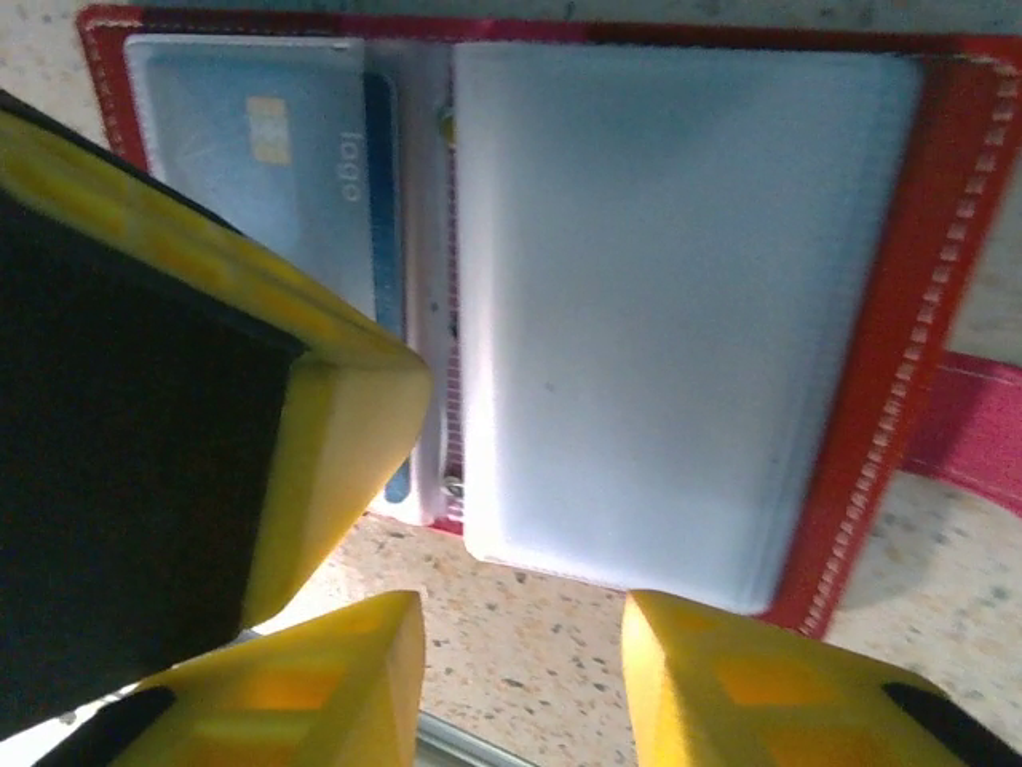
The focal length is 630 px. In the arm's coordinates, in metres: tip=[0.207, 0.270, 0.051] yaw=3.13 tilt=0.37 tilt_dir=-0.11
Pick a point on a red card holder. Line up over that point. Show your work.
Red card holder: at (966, 131)
Where the gripper would land: (581, 506)
Gap right in the image ≈ 0.047 m
Gap up in the image ≈ 0.067 m
Image right, in the arm's axes = (cos(yaw), sin(yaw)) = (cos(3.13), sin(3.13)) = (-1.000, 0.012)
Image up, in the arm's axes = (-sin(yaw), cos(yaw)) = (-0.012, -1.000)
Move = gap right * image right + gap up * image up = 0.047 * (-1.000, 0.012) + 0.067 * (-0.012, -1.000) = (-0.048, -0.066) m
Target = tip + move = (0.207, 0.270) + (-0.048, -0.066) = (0.159, 0.204) m
Distance to move = sqrt((-0.048)^2 + (-0.066)^2) = 0.082 m
Lined up to begin with (within 0.02 m)? 0.082 >= 0.02, so no
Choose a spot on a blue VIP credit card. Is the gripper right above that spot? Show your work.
Blue VIP credit card: at (272, 128)
Where the gripper would land: (581, 506)
Gap right in the image ≈ -0.059 m
Gap up in the image ≈ 0.067 m
Image right, in the arm's axes = (cos(yaw), sin(yaw)) = (cos(3.13), sin(3.13)) = (-1.000, 0.012)
Image up, in the arm's axes = (-sin(yaw), cos(yaw)) = (-0.012, -1.000)
Move = gap right * image right + gap up * image up = -0.059 * (-1.000, 0.012) + 0.067 * (-0.012, -1.000) = (0.058, -0.068) m
Target = tip + move = (0.207, 0.270) + (0.058, -0.068) = (0.265, 0.202) m
Distance to move = sqrt(0.058^2 + (-0.068)^2) = 0.089 m
Lined up (within 0.02 m)? 0.089 >= 0.02, so no
